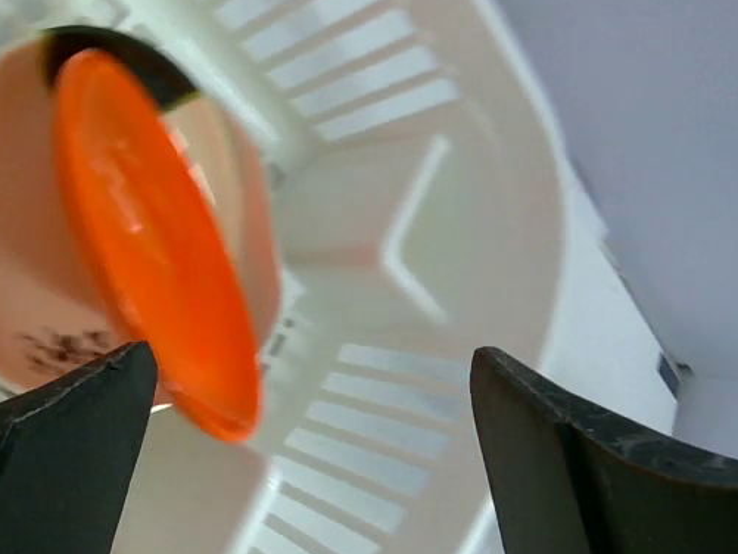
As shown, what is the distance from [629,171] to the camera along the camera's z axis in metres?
0.69

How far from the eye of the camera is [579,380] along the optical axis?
2.289 feet

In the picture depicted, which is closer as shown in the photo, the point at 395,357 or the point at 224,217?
the point at 224,217

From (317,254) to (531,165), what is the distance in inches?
4.98

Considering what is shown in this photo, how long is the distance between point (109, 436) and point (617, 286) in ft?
2.51

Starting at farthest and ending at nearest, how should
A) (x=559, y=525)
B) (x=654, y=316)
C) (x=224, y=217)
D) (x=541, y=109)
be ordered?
(x=654, y=316) > (x=541, y=109) > (x=224, y=217) > (x=559, y=525)

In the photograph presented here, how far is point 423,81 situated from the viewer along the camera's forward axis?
308mm

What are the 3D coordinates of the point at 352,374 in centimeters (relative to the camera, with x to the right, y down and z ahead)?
(-1.1, 6.2, 36.4)

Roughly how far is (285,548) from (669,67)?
1.753 feet

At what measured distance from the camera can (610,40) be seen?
553mm

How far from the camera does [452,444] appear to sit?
0.964 ft

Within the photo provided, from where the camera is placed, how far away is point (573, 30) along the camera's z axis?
559mm

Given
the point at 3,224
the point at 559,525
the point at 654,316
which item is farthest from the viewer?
the point at 654,316

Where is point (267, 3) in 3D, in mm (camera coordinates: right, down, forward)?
(-53, -142, 300)

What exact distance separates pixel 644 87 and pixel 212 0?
44.6 cm

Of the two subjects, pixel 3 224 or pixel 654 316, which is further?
pixel 654 316

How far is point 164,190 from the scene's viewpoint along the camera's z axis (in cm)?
19.9

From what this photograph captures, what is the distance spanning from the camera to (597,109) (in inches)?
24.79

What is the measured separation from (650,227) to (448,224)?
508mm

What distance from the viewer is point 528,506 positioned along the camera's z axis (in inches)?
4.20

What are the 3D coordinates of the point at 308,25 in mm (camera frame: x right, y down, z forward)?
(-32, -131, 302)

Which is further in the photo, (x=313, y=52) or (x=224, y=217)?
(x=313, y=52)

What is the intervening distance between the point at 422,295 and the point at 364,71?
126 mm
